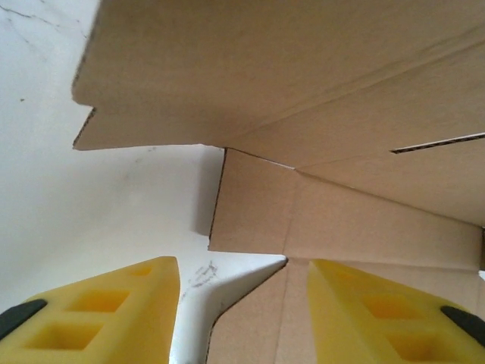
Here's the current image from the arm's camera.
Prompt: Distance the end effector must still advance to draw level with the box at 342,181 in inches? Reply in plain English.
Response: The axial distance from the jaws to the box is 3.0 in.

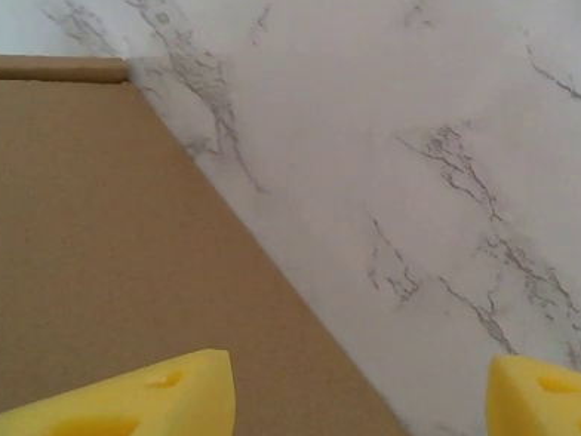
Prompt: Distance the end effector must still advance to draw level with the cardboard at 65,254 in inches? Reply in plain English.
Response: The axial distance from the jaws to the cardboard at 65,254 is 1.9 in.

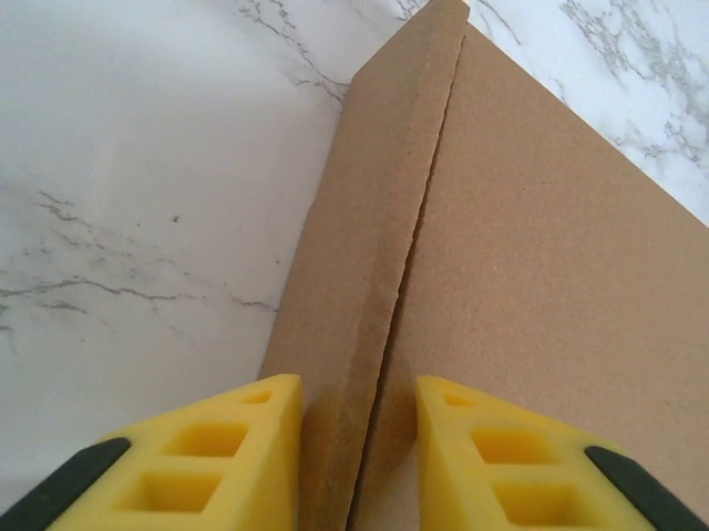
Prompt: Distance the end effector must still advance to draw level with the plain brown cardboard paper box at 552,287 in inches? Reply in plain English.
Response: The axial distance from the jaws to the plain brown cardboard paper box at 552,287 is 1.3 in.

